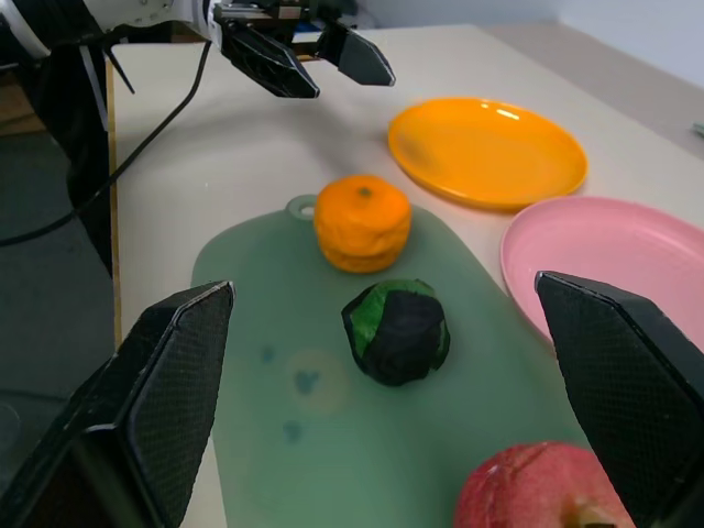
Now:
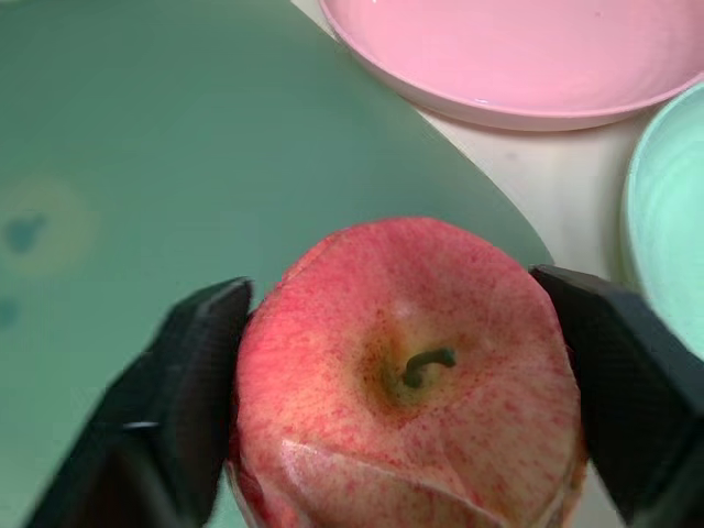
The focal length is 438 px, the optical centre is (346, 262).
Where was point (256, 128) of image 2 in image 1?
[463, 358]
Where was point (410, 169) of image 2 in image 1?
[564, 416]
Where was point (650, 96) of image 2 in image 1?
out of view
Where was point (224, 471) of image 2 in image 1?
on the gripper
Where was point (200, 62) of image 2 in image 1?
hidden
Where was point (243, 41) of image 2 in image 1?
[455, 292]
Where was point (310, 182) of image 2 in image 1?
[498, 407]
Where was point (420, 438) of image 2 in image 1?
out of view
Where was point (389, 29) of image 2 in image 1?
hidden
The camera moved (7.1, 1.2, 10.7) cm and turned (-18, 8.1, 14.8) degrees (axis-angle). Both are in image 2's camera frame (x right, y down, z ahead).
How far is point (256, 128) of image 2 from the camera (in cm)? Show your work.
Match in image 1: (463, 358)
Lens distortion: small
With the camera's turn undone = (463, 358) rotated by (18, -8.1, -14.8) degrees = (400, 195)
Parallax in x = 400 - 256 = 144 px
Pixels from centre = 400 - 346 = 54 px
Depth = (focal length · move right - pixels from centre · move ahead) / parallax = (438 · 7.1 - 54 · 10.7) / 144 = (3109.8 - 577.8) / 144 = 2532 / 144 = 17.6 cm
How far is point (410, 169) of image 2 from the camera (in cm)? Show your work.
Match in image 1: (564, 416)
Lens distortion: small
With the camera's turn undone = (564, 416) rotated by (18, -8.1, -14.8) degrees = (497, 223)
Parallax in x = 497 - 410 = 87 px
Pixels from centre = 497 - 346 = 151 px
Depth = (focal length · move right - pixels from centre · move ahead) / parallax = (438 · 7.1 - 151 · 10.7) / 87 = (3109.8 - 1615.7) / 87 = 1494.1 / 87 = 17.2 cm
